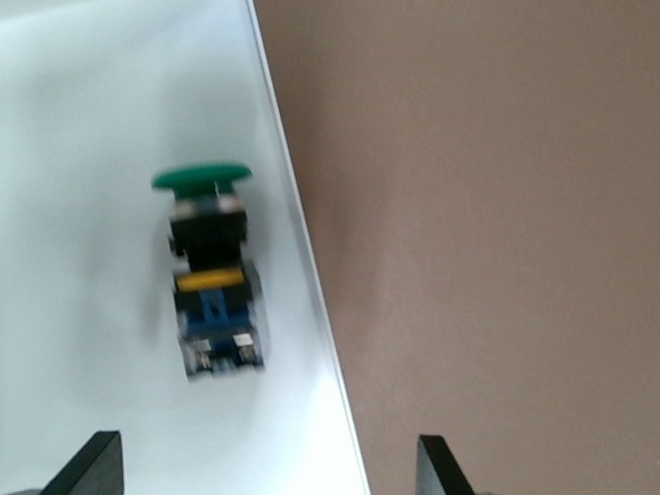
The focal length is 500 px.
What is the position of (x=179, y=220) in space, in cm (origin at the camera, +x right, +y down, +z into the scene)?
(-5.7, -1.0, 18.9)

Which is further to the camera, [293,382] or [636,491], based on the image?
[636,491]

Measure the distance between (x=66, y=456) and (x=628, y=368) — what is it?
1.003ft

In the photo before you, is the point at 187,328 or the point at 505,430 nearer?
the point at 187,328

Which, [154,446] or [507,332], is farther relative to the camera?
[507,332]

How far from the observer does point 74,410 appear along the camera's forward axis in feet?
0.714

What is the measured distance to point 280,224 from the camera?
0.718 ft

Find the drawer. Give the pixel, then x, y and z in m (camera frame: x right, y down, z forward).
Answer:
(46,213), at (-0.126, -0.015, 0.217)

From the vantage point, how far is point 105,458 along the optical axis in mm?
132

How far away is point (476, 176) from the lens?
0.962 feet

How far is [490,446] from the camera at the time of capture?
0.975 feet

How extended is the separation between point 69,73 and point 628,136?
29.6 cm

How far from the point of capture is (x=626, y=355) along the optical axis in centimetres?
29.7

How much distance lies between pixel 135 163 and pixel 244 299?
0.279 ft

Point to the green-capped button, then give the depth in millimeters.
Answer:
[206,263], 190 millimeters

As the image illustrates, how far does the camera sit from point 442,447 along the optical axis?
13.6 cm

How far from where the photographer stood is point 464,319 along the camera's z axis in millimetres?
295

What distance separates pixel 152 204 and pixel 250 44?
82 millimetres

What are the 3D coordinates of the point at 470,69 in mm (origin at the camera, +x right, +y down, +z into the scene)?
(79, -101, 292)
